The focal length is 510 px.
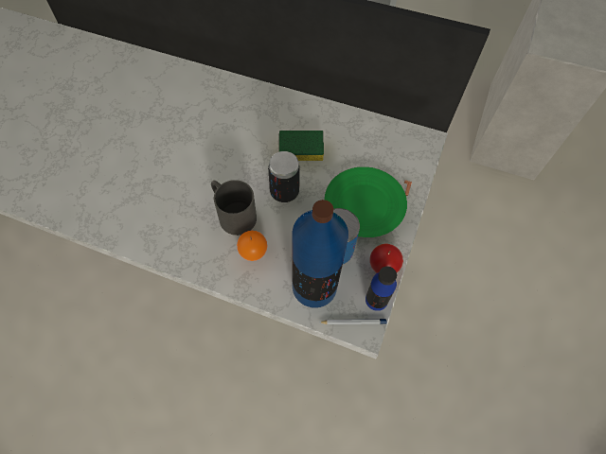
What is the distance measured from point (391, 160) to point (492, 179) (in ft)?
4.153

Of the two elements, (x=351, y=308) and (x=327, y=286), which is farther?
(x=351, y=308)

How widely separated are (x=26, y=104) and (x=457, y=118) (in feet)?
6.032

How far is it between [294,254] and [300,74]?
76.4cm

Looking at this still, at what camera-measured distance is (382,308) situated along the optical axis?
0.982 m

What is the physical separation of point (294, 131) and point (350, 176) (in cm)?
16.4

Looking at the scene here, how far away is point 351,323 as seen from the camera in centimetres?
96.9

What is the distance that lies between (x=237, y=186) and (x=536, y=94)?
1.325 m

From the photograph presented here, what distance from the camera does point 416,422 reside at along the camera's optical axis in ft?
5.879

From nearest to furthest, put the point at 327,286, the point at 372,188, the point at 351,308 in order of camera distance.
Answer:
the point at 327,286 < the point at 351,308 < the point at 372,188

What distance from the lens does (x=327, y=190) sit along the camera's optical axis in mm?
1090

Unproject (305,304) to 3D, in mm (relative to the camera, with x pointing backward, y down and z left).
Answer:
(-982, 148, -4)

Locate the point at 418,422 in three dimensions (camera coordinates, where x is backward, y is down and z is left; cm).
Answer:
(-179.2, 67.2, -39.4)

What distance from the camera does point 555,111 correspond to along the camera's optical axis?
6.241ft

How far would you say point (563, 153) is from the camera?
7.619 ft

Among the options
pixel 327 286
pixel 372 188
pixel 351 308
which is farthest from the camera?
pixel 372 188

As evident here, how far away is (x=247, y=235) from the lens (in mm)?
997

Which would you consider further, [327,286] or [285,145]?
[285,145]

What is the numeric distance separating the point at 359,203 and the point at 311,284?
0.279 meters

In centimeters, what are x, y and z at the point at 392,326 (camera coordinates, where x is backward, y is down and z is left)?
(-194.5, 37.4, -33.3)

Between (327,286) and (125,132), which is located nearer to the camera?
(327,286)

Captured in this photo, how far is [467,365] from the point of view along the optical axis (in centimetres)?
188.6

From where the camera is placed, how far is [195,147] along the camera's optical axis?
1158 millimetres
